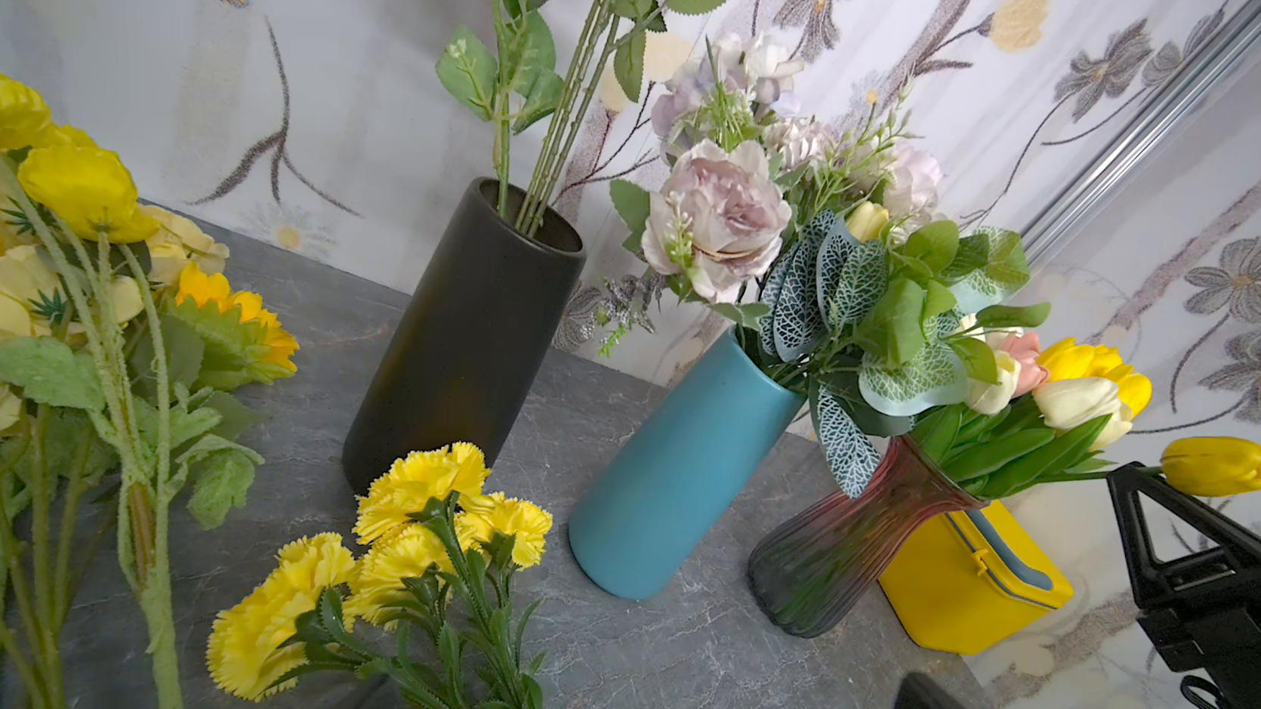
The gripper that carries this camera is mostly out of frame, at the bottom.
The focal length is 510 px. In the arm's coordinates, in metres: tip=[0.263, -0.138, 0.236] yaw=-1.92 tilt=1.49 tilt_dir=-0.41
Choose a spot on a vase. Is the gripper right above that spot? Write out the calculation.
Vase: pixel (480, 319)
Going straight down, the gripper lands: below the image
Gap right in the image ~ -0.064 m
Gap up in the image ~ 0.201 m
Image right, in the arm's axes = (cos(yaw), sin(yaw)) = (cos(-1.92), sin(-1.92)) = (-0.342, -0.940)
Image up, in the arm's axes = (-sin(yaw), cos(yaw)) = (0.940, -0.342)
Move = gap right * image right + gap up * image up = -0.064 * (-0.342, -0.940) + 0.201 * (0.940, -0.342) = (0.211, -0.009) m
New position = tip + move = (0.263, -0.138) + (0.211, -0.009) = (0.474, -0.147) m
Distance to move = sqrt(0.211**2 + (-0.009)**2) = 0.211 m
Lined up (within 0.02 m)? 0.211 >= 0.02, so no
